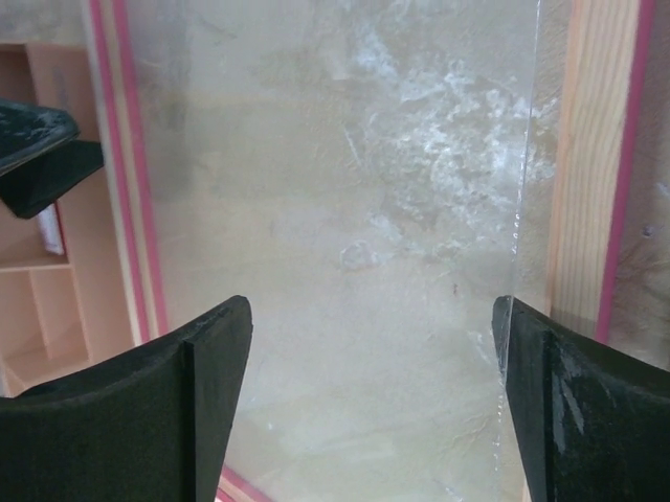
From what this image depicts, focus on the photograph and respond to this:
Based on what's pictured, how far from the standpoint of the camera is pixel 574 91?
0.14 meters

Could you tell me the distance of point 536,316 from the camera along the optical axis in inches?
4.55

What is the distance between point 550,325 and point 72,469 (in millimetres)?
99

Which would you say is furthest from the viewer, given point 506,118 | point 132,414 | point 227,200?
point 227,200

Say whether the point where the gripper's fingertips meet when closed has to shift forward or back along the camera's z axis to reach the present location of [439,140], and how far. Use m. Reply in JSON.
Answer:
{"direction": "forward", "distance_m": 0.026}

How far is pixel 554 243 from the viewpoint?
0.15 metres

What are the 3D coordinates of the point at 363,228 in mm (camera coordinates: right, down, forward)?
(14, -10, 211)

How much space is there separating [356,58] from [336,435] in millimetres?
196

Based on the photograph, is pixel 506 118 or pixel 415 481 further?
pixel 415 481

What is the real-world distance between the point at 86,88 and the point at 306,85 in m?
0.23

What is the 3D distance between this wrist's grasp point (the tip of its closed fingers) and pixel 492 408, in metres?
0.08

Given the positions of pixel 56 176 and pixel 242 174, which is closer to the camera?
pixel 242 174

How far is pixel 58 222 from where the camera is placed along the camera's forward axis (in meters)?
0.37

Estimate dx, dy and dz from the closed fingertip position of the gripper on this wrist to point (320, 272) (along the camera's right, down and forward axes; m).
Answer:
(-0.019, -0.007, 0.088)

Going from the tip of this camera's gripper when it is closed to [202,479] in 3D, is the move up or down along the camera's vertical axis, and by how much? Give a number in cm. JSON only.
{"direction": "down", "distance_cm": 3.7}

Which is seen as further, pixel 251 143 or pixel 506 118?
pixel 251 143

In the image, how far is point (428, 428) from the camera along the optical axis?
0.21m

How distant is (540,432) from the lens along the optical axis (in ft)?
0.34

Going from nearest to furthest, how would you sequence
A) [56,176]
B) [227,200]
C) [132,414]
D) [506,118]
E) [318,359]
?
[132,414]
[506,118]
[318,359]
[227,200]
[56,176]

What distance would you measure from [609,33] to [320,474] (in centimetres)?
26.3

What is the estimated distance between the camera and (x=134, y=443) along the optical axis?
80 millimetres

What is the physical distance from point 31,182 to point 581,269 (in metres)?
0.36

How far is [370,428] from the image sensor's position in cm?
23.6

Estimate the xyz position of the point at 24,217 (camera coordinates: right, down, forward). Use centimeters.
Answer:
(-21.8, -2.4, 33.9)

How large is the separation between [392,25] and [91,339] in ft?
1.11

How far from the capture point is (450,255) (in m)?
0.18

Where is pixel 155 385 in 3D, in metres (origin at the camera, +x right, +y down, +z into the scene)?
(-0.033, 0.025, 0.088)
